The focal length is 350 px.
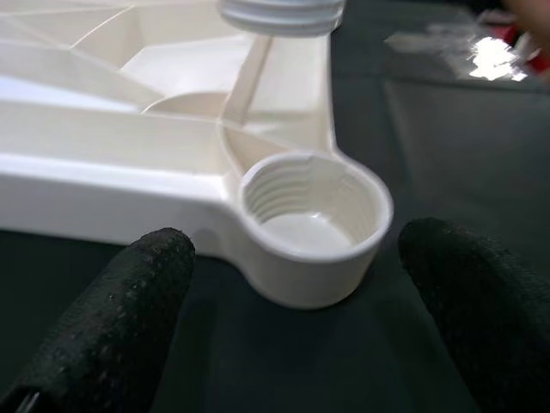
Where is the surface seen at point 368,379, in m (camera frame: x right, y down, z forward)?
(0.030, 0.057, 0.116)

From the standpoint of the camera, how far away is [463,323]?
0.244ft

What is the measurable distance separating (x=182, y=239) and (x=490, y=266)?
2.87 inches

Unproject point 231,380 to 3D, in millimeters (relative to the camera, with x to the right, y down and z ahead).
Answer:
(-15, 57, 114)

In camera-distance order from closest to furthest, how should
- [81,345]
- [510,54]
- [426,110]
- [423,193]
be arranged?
[81,345] → [423,193] → [426,110] → [510,54]

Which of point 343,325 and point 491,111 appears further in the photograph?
point 491,111

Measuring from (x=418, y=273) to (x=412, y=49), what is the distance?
33.6 cm

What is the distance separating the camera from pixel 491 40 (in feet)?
1.248

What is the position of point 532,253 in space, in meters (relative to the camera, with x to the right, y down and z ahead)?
(0.120, 0.022, 0.164)

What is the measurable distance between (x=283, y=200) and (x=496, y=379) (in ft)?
0.319

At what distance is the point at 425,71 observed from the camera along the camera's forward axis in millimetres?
317

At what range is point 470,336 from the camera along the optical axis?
7.2 centimetres

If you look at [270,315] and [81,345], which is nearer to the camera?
[81,345]

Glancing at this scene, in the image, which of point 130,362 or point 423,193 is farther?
point 423,193

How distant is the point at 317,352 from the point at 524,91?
29.9cm

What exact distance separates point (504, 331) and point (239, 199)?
85 mm

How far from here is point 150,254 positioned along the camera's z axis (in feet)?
0.254

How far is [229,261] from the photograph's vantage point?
14.5cm

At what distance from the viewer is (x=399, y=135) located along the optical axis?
0.767 ft

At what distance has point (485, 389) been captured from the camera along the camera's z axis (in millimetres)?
67

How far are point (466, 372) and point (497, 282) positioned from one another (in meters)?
0.021

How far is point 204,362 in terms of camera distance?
11.7cm

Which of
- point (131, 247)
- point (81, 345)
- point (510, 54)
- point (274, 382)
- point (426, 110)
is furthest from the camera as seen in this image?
point (510, 54)
